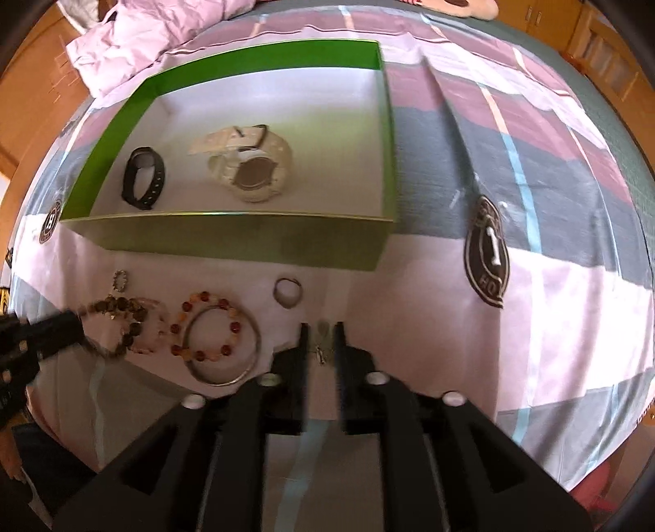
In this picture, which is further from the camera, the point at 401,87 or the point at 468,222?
the point at 401,87

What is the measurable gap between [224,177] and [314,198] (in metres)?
0.07

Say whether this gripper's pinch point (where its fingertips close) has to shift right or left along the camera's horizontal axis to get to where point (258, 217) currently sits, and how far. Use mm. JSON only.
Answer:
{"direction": "left", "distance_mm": 30}

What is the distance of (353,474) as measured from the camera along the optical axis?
0.13 meters

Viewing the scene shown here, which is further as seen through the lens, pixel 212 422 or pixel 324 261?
pixel 324 261

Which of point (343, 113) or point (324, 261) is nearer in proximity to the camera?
point (324, 261)

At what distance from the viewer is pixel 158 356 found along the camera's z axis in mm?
160

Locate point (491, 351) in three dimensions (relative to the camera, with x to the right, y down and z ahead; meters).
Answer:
(0.114, 0.057, 0.136)

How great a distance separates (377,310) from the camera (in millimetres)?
163

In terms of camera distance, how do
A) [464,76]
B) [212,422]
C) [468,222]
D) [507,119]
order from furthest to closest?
[464,76] → [507,119] → [468,222] → [212,422]

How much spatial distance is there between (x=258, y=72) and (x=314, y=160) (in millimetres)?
131

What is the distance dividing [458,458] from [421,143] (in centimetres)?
23.9

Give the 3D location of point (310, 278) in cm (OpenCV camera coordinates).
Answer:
(-0.9, 0.7, 17.3)

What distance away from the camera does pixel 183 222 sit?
12.1 centimetres

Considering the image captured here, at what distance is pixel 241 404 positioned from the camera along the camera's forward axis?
0.215ft

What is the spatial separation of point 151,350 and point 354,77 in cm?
31.8

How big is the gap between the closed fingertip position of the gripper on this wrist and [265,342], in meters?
0.05

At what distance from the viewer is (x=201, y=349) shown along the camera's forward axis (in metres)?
0.16

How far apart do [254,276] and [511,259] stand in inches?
8.06

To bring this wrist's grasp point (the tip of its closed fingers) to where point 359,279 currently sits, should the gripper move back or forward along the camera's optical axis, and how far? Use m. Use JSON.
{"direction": "forward", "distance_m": 0.041}

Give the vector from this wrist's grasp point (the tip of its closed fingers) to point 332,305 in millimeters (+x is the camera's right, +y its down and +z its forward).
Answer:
(5, -11, 37)

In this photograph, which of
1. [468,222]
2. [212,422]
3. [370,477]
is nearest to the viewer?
[212,422]

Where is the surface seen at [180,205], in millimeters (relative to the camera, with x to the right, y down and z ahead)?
(-131, -57, 201)

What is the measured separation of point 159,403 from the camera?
0.15 metres

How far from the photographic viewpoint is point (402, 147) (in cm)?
20.4

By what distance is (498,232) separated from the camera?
6.07 inches

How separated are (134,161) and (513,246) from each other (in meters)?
0.38
